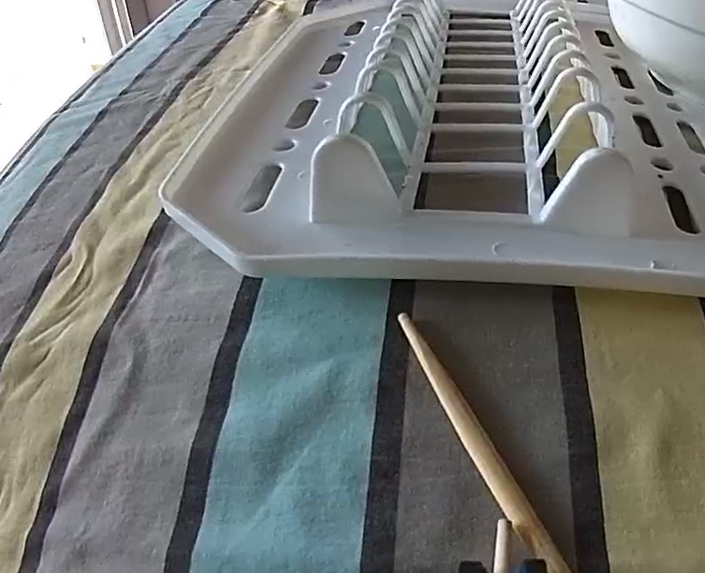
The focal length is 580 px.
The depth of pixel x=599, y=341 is 16 centimetres.
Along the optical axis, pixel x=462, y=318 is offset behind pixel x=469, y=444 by 3 centimetres.
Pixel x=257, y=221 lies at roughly 20 centimetres from the camera.
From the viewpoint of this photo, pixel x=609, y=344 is 16 centimetres away.
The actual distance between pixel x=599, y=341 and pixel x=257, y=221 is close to 12 centimetres.
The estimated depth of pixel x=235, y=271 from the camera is 20 centimetres.
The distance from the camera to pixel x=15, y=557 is 14 centimetres.
